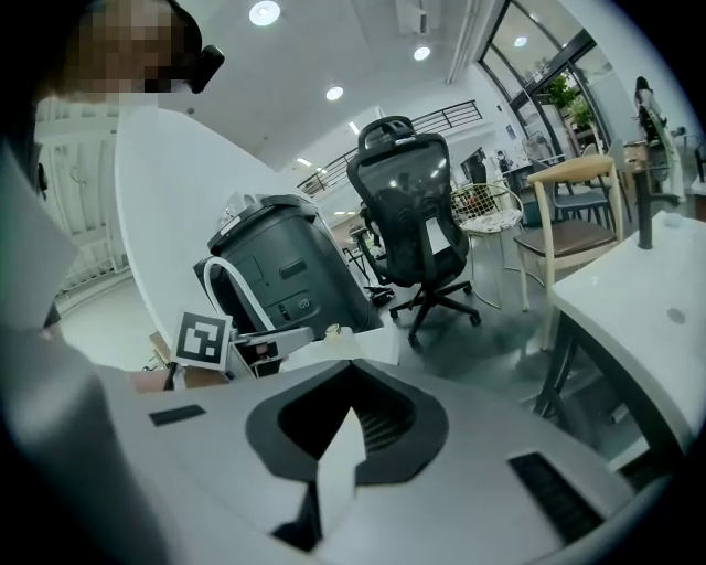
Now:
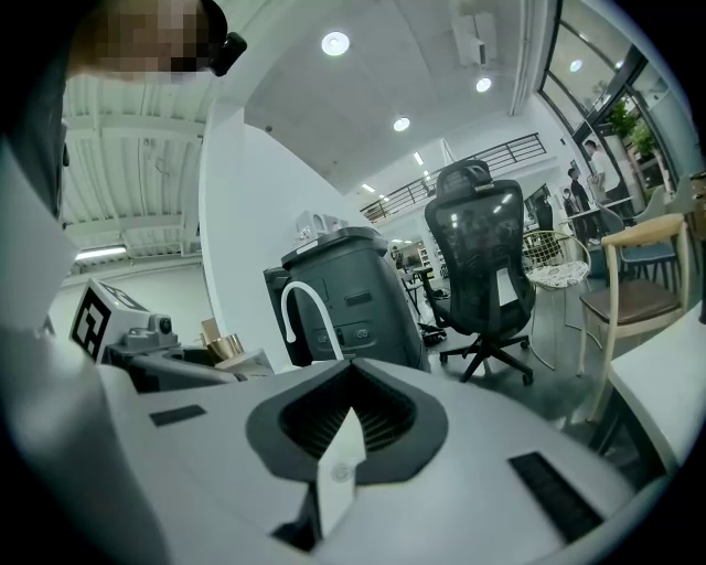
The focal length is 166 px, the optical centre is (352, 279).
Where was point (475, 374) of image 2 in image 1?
[424, 322]
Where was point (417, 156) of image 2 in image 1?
[352, 125]
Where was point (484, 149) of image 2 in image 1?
[420, 116]
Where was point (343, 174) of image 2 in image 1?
[275, 150]
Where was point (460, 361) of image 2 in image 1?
[408, 313]
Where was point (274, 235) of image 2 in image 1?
[204, 224]
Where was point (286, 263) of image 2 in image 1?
[213, 248]
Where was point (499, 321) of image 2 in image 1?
[434, 269]
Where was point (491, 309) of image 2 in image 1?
[425, 258]
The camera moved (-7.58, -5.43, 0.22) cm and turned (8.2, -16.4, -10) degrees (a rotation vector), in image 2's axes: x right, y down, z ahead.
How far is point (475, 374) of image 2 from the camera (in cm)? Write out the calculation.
In image 1: (424, 322)
Lens distortion: too large to triangulate
Estimated depth: about 83.3 cm
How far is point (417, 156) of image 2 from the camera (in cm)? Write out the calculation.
In image 1: (352, 125)
Lens distortion: too large to triangulate
Estimated depth: about 465.7 cm
